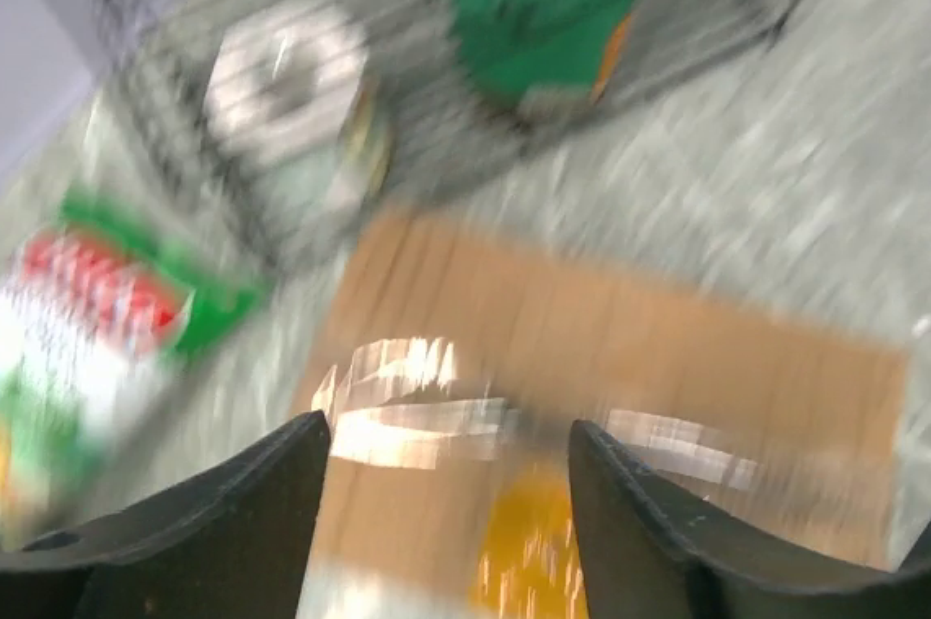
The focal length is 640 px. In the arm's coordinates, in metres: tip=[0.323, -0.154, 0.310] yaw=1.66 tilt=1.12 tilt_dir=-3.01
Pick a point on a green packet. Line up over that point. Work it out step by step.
Green packet: at (77, 339)
Where the gripper would land: (486, 466)
Error right in the picture ≈ -0.263 m
Error up in the picture ≈ 0.084 m
Picture right, in the arm's axes = (cos(yaw), sin(yaw)) = (cos(1.66), sin(1.66)) = (-0.089, 0.996)
Picture up, in the arm's axes = (-sin(yaw), cos(yaw)) = (-0.996, -0.089)
Move = error right × picture right + error up × picture up = -0.263 × (-0.089, 0.996) + 0.084 × (-0.996, -0.089) = (-0.060, -0.269) m
Goal = tip + move = (0.323, -0.154) + (-0.060, -0.269) = (0.263, -0.423) m
Length of the move = √((-0.060)² + (-0.269)²) = 0.276 m
Lined up to begin with (within 0.02 m)? 0.276 ≥ 0.02, so no
